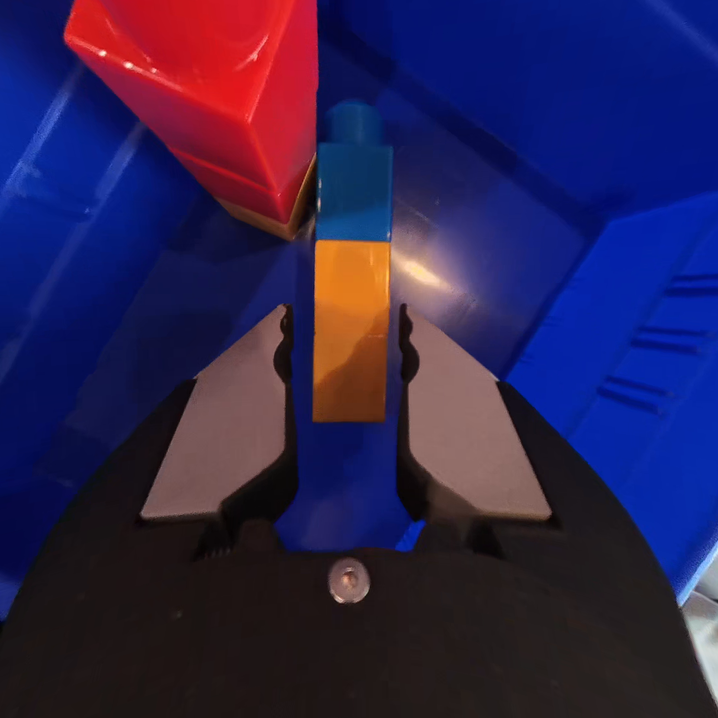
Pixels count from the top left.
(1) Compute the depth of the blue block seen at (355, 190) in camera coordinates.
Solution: 13.4 centimetres
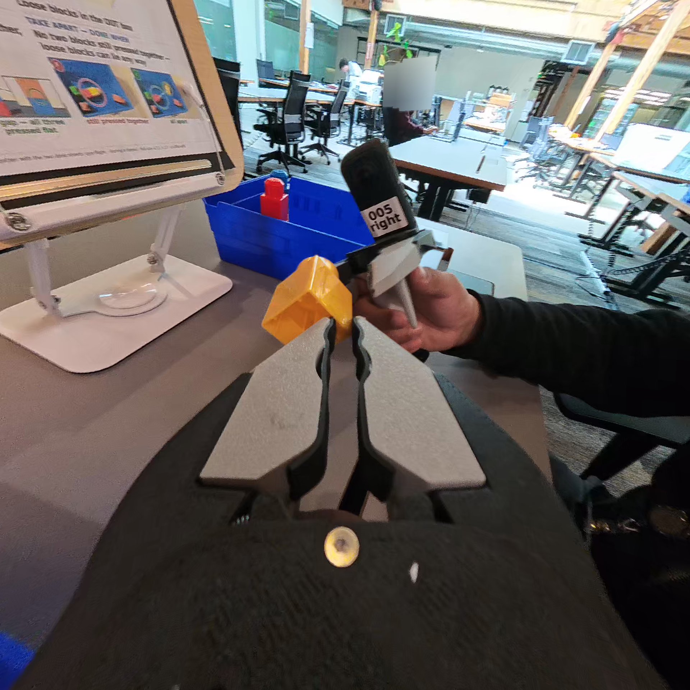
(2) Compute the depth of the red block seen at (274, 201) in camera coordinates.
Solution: 41.4 centimetres
